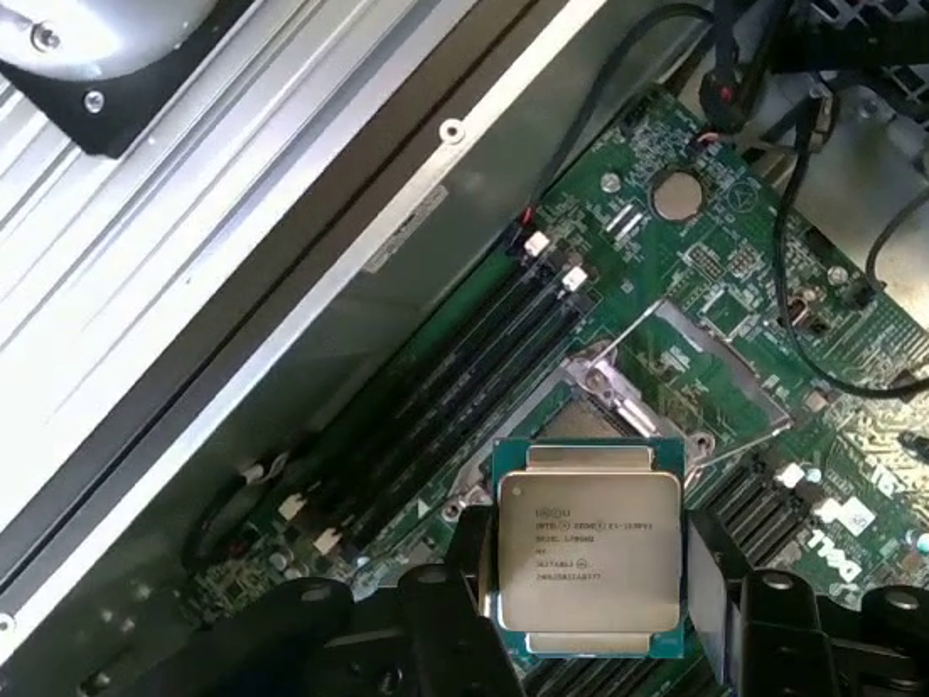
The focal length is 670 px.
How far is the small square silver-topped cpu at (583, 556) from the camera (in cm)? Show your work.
Actual size ≈ 4.6 cm
Opposite edges: (582, 440), (585, 658)
Size in the image = √((585 - 582)² + (658 - 440)²) = 218 px
Depth = focal length × actual size / size in the image = 670 × 4.6 / 218 = 14.1 cm
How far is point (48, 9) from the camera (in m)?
0.26
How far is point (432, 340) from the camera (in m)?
0.28
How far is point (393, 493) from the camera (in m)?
0.28
